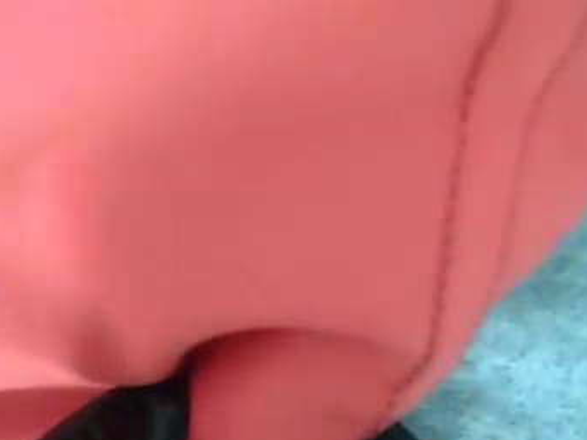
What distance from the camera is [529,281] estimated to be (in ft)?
0.37

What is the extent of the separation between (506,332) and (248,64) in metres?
0.06

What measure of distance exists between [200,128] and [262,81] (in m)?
0.01

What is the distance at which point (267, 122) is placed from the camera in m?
0.11

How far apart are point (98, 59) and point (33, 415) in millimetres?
65

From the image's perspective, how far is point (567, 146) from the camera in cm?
10.5

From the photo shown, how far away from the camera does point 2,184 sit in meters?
0.11

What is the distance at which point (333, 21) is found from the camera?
10.0 centimetres

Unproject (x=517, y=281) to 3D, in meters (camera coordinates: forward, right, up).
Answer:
(0.114, 0.032, -0.009)

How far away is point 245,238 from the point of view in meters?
0.11

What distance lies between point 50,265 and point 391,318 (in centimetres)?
5.3

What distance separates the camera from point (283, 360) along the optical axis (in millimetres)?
114

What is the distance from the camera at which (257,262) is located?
0.11 m

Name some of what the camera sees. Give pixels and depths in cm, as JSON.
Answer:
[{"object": "red shirt", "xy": [148, 91], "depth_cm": 10.5}]

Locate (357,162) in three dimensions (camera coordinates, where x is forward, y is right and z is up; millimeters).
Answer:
(107, 9, 8)
